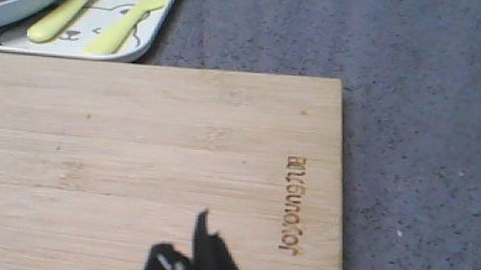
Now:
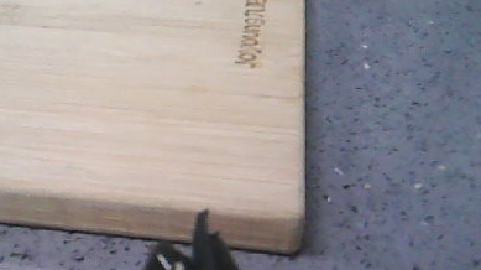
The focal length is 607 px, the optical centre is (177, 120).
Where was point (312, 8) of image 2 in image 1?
[348, 151]
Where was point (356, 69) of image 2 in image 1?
[390, 237]
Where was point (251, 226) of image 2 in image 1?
out of view
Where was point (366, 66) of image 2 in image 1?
[399, 232]
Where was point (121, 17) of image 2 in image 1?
[174, 182]
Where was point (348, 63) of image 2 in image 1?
[381, 229]
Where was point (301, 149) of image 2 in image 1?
out of view
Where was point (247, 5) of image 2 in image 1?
[289, 166]
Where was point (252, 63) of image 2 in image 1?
[295, 249]
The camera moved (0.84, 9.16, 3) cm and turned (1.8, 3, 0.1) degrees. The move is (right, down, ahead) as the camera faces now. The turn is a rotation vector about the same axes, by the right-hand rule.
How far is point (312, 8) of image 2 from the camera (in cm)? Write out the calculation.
In image 1: (348, 151)
Lens distortion: small
With the camera's turn undone = (348, 151) rotated by (-1.8, -3, -0.1) degrees = (315, 169)
Shift in y = 169 - 8 = 161 px
Pixels from centre = 169 - 120 = 49 px
Depth = (focal length * move down - pixels from centre * move ahead) / shift = (607 * 9.16 - 49 * 3) / 161 = (5560.12 - 147) / 161 = 5413.12 / 161 = 33.6 cm
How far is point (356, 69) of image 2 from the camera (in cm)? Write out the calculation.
In image 1: (390, 237)
Lens distortion: small
With the camera's turn undone = (390, 237) rotated by (-1.8, -3, -0.1) degrees = (356, 254)
Shift in y = 254 - 69 = 185 px
Pixels from centre = 254 - 120 = 134 px
Depth = (focal length * move down - pixels from centre * move ahead) / shift = (607 * 9.16 - 134 * 3) / 185 = (5560.12 - 402) / 185 = 5158.12 / 185 = 27.9 cm
